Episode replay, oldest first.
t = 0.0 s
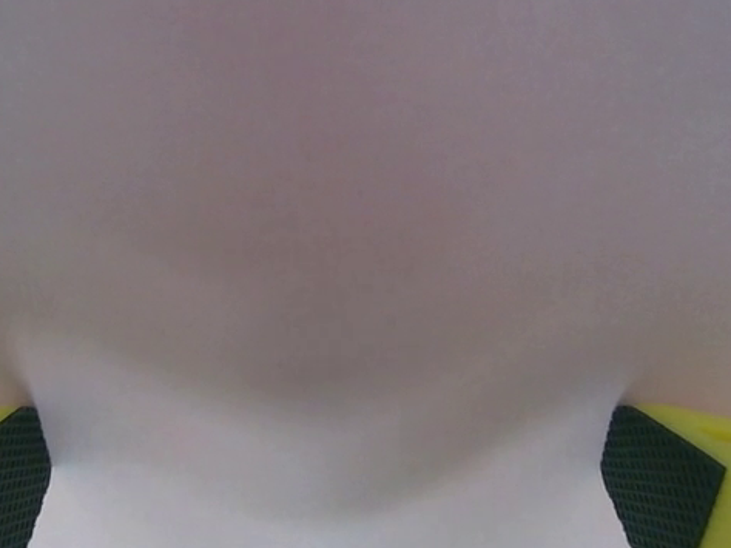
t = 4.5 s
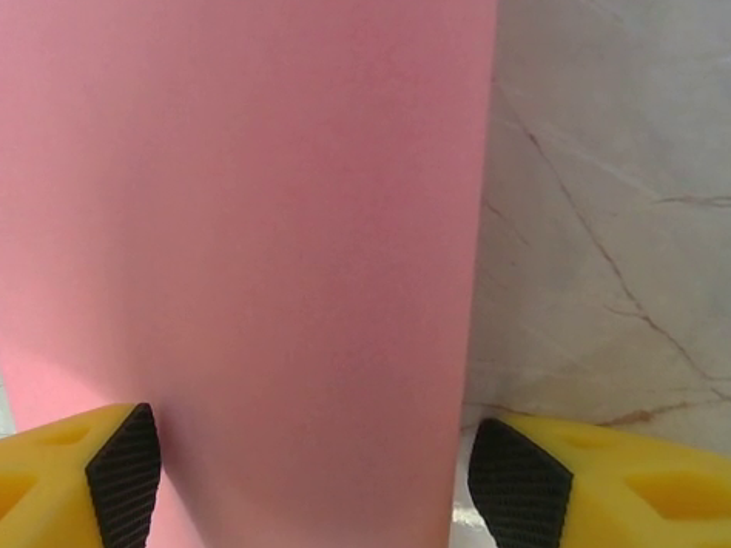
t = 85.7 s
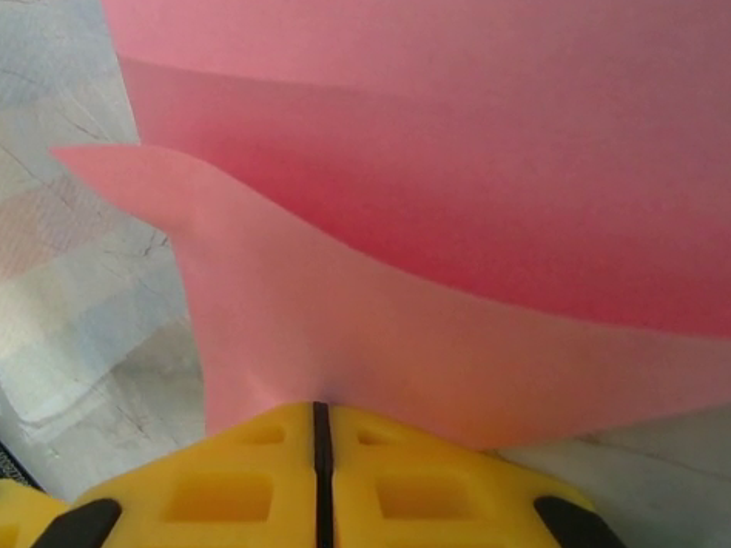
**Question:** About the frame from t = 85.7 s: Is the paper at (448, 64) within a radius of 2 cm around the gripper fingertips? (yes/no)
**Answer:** no

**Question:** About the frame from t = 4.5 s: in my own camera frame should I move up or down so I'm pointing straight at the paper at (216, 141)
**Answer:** up

